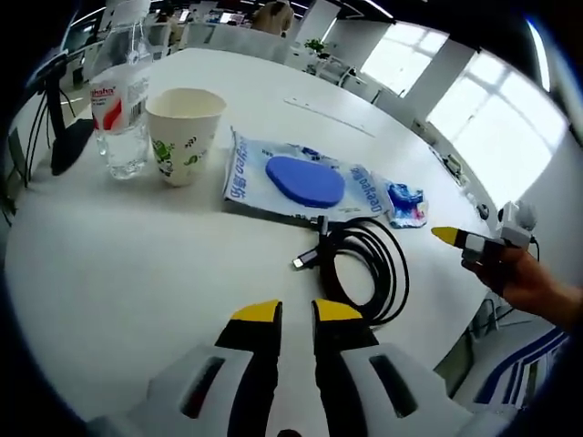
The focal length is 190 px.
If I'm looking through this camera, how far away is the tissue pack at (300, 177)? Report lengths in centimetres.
22 cm
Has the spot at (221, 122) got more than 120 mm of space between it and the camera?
yes
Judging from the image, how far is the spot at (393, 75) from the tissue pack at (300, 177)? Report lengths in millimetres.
4028 mm
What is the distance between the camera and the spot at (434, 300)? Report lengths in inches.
9 in
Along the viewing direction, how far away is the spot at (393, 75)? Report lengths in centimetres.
261 cm
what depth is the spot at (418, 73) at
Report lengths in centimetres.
211 cm
